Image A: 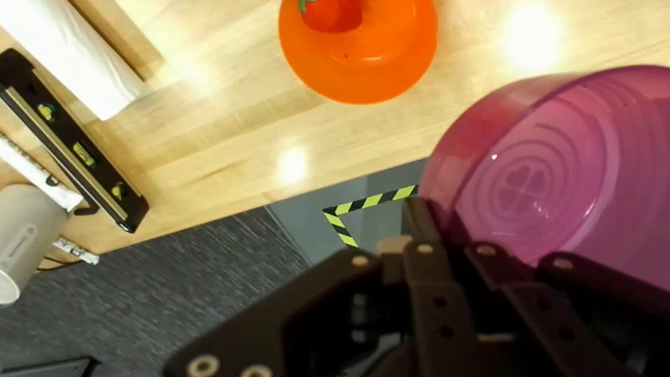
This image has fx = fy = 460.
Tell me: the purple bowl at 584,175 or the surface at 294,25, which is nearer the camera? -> purple bowl at 584,175
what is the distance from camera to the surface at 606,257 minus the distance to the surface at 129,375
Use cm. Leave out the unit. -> -320.2
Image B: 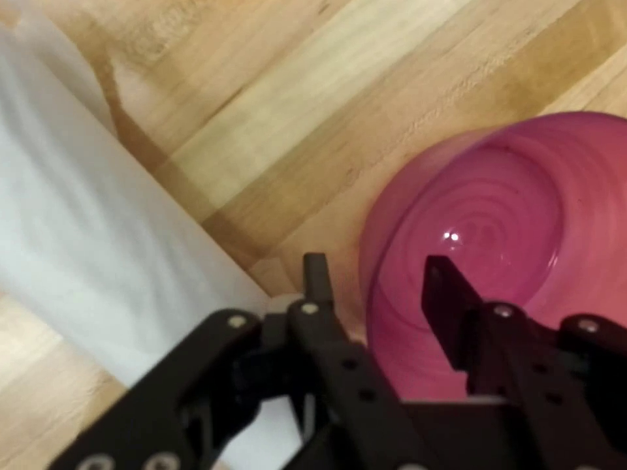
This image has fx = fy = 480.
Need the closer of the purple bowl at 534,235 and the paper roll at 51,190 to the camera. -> paper roll
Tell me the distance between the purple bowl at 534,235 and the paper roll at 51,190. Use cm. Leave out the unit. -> 18.0
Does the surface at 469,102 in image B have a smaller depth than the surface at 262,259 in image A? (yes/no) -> yes
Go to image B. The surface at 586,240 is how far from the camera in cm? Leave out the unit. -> 19.5
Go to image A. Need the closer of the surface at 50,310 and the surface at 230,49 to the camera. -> surface at 230,49
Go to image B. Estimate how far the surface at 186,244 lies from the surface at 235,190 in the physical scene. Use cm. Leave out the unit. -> 4.3
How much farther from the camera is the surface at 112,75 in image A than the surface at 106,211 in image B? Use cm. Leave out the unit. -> 28.0
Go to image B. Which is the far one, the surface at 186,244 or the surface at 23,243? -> surface at 186,244
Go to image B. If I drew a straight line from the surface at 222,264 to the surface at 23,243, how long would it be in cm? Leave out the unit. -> 5.4
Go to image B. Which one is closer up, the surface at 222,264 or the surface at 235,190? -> surface at 222,264
